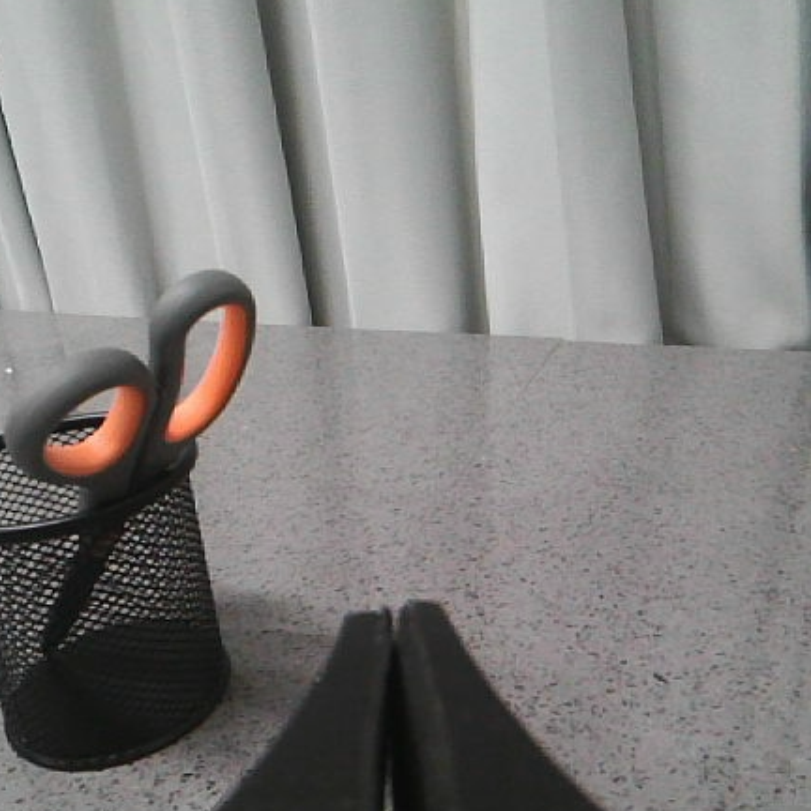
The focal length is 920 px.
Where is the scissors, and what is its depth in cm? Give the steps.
Pixel: (145, 434)
Opposite edges: (39, 479), (253, 302)
Apparent size = sqrt((253 - 39)^2 + (479 - 302)^2) = 278 px
Physical size ≈ 7.4 cm
Distance = focal length * physical size / apparent size = 920 * 7.4 / 278 = 24.5 cm
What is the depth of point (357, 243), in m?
0.728
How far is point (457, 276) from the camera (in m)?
0.729
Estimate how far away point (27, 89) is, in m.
0.773
